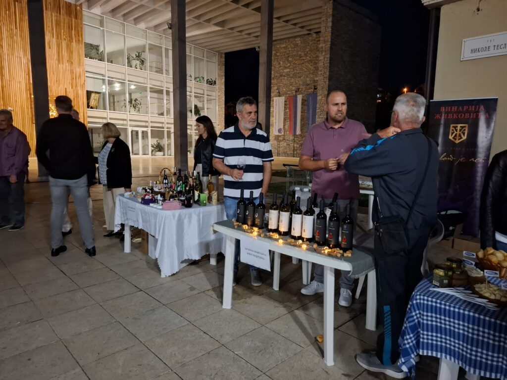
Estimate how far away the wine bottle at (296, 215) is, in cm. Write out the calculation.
Opposite edges: (298, 196), (296, 239)
Actual span ≈ 31.2 cm
Span in pixels = √((298 − 296)² + (239 − 196)²) = 43 px
Focal length ≈ 340 px
Distance = focal length × actual span / span in pixels = 340 × 31.2 / 43 = 246.7 cm
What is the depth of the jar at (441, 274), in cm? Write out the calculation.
Opposite edges: (442, 263), (442, 287)
Actual span ≈ 11.6 cm
Span in pixels = 287 − 263 = 24 px
Distance = focal length × actual span / span in pixels = 340 × 11.6 / 24 = 164.3 cm
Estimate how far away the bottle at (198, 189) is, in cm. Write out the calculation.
Opposite edges: (198, 172), (197, 202)
Actual span ≈ 33.1 cm
Span in pixels = √((198 − 197)² + (202 − 172)²) = 30 px
Distance = focal length × actual span / span in pixels = 340 × 33.1 / 30 = 375.1 cm
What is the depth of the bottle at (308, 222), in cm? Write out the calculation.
Opposite edges: (310, 196), (307, 241)
Actual span ≈ 31.6 cm
Span in pixels = √((310 − 307)² + (241 − 196)²) = 45 px
Distance = focal length × actual span / span in pixels = 340 × 31.6 / 45 = 238.8 cm
